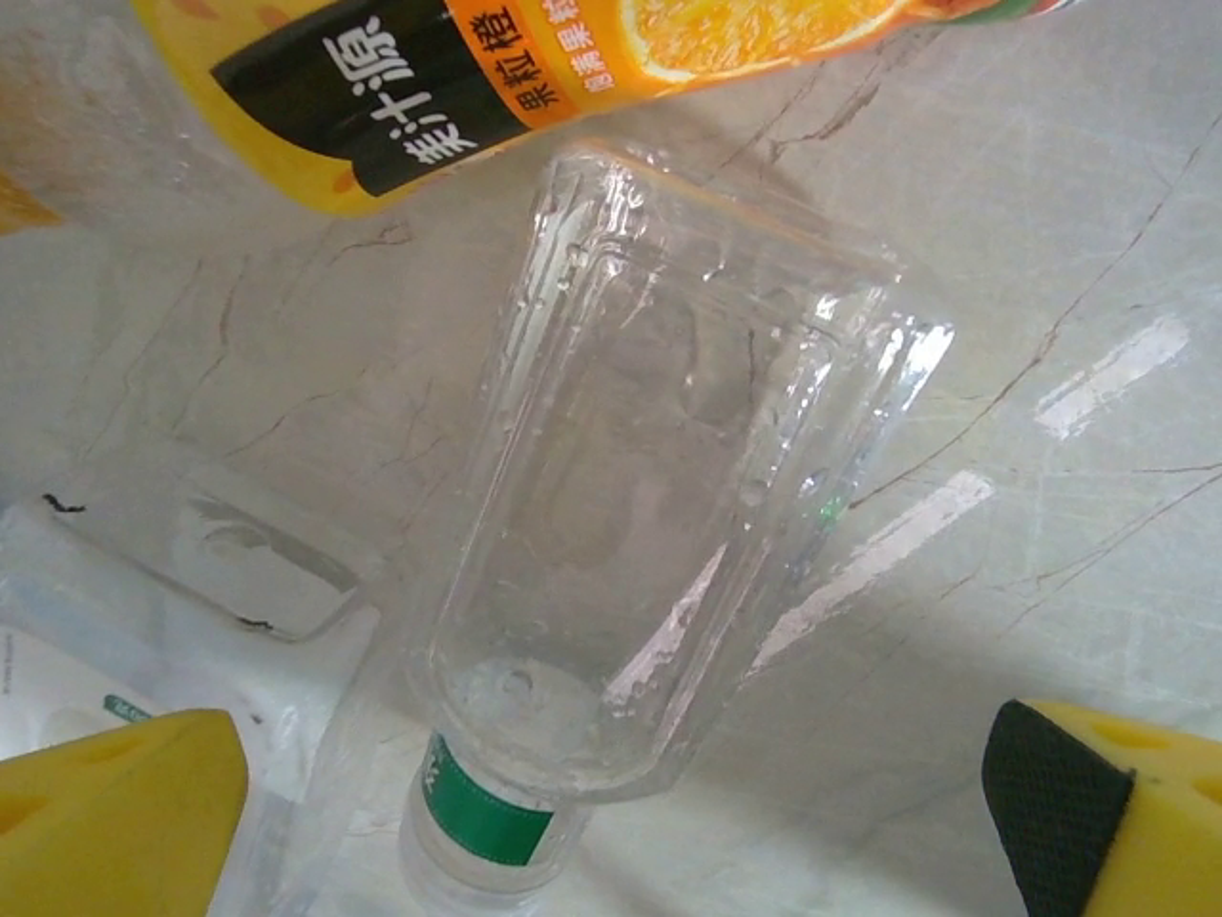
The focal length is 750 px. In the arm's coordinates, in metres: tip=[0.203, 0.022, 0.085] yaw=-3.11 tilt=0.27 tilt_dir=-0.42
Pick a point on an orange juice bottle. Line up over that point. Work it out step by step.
Orange juice bottle: pixel (337, 100)
Going straight down, the gripper lands at: (697, 507)
Error right in the image ≈ -0.042 m
Error up in the image ≈ 0.076 m
Image right, in the arm's axes = (cos(yaw), sin(yaw)) = (cos(-3.11), sin(-3.11)) = (-1.000, -0.032)
Image up, in the arm's axes = (-sin(yaw), cos(yaw)) = (0.032, -1.000)
Move = error right × image right + error up × image up = -0.042 × (-1.000, -0.032) + 0.076 × (0.032, -1.000) = (0.044, -0.075) m
Target = tip + move = (0.203, 0.022) + (0.044, -0.075) = (0.247, -0.053) m
Distance to move = √(0.044² + (-0.075)²) = 0.087 m
Already lined up (within 0.02 m)? 0.087 ≥ 0.02, so no
